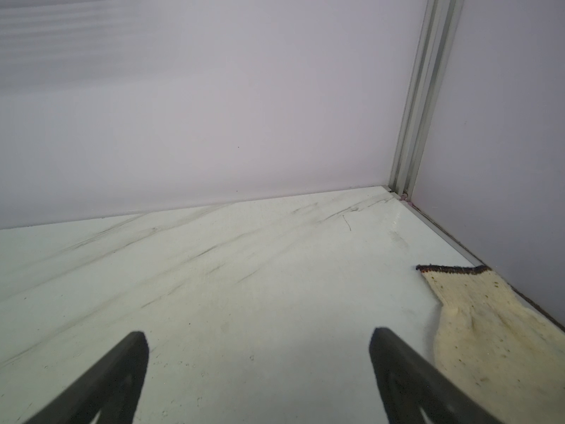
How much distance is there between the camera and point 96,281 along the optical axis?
26.5 centimetres

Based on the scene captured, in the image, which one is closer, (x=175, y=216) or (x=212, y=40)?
(x=212, y=40)

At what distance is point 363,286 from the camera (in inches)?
10.74

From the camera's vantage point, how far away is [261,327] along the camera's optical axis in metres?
0.229

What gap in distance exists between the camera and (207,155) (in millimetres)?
401

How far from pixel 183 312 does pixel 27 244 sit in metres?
0.297

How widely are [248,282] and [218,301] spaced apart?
3.9 cm

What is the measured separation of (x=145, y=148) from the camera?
1.225 ft

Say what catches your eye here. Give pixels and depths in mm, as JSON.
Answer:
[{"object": "knit glove", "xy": [493, 330], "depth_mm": 225}]

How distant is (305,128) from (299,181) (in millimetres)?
92

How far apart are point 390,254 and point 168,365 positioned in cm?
27.0

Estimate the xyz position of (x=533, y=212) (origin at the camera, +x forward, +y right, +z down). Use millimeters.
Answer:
(306, 283, 1)

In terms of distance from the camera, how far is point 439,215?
1.443 feet

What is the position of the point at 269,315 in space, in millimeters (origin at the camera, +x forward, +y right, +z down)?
(240, -14, 96)

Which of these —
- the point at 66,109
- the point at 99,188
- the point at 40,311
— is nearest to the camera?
the point at 40,311

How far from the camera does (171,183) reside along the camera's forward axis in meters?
0.410

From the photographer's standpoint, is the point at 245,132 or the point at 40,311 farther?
the point at 245,132

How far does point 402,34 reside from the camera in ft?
1.254
